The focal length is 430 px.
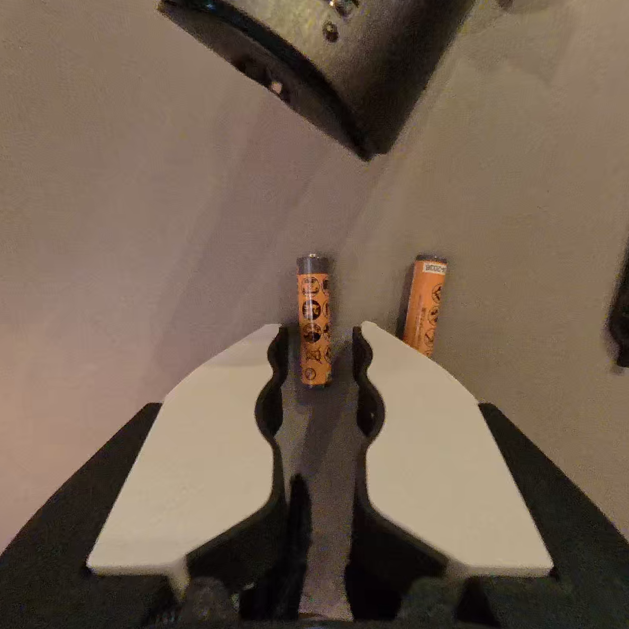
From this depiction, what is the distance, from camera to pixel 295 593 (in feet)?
0.491

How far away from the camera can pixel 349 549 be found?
0.151 m

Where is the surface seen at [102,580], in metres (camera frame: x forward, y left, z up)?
(0.057, 0.030, -0.038)

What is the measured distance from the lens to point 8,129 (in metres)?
0.141

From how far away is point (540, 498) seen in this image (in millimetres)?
68

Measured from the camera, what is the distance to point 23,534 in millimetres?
64

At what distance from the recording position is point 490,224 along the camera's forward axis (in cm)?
15.0

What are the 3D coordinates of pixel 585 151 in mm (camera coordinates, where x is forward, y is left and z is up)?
(150, -92, 54)

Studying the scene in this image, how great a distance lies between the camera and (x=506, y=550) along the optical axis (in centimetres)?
6.0

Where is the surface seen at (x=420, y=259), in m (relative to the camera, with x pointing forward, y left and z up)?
(0.141, -0.035, 0.017)

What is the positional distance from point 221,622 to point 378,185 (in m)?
0.131

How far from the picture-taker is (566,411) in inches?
6.03

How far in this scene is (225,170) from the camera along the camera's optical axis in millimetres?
145
